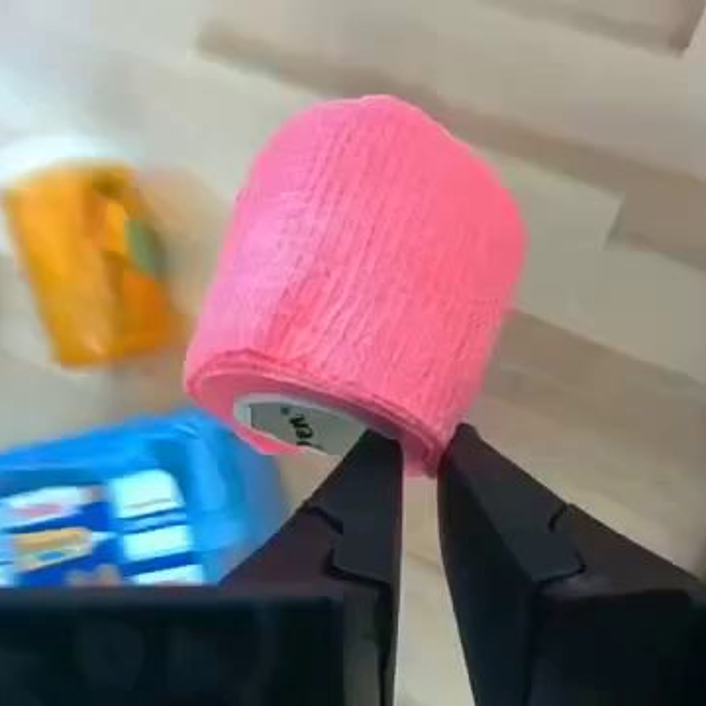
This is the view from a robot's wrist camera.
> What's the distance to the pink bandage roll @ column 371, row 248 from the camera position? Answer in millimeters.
96 mm, roughly.
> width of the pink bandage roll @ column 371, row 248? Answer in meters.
That'd be about 0.047 m.
